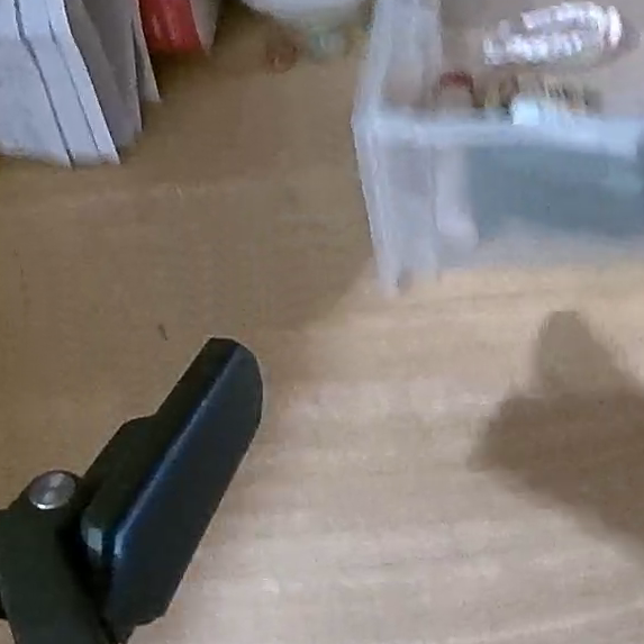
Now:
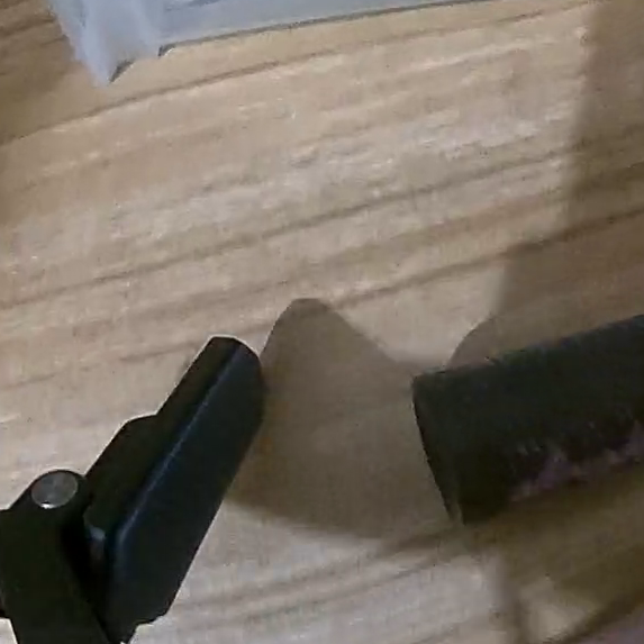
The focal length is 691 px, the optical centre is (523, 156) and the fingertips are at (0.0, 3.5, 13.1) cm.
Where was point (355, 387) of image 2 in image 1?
[575, 529]
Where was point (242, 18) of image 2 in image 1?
[502, 261]
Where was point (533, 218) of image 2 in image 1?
out of view
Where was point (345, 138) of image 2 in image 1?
[574, 361]
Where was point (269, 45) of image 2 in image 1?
[519, 283]
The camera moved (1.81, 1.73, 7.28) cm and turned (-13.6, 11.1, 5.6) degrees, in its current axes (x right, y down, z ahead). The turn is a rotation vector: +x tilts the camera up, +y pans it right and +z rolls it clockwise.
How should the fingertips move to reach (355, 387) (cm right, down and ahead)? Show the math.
Same point in image 1: (575, 529)
Lens distortion: too large to triangulate
Depth ≈ 12.2 cm
Right of the camera ≈ -3.2 cm
Down from the camera ≈ 4.3 cm
Offset = (right, down, depth) - fingertips = (-3.2, 4.3, 12.2) - (0.0, 3.5, 13.1) = (-3.2, 0.8, -0.9) cm
Between the fingers? maybe
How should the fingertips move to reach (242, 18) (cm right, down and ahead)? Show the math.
Same point in image 1: (502, 261)
Lens distortion: too large to triangulate
Depth ≈ 15.6 cm
Right of the camera ≈ -6.8 cm
Down from the camera ≈ -3.3 cm
Offset = (right, down, depth) - fingertips = (-6.8, -3.3, 15.6) - (0.0, 3.5, 13.1) = (-6.8, -6.8, 2.5) cm
Between the fingers? no
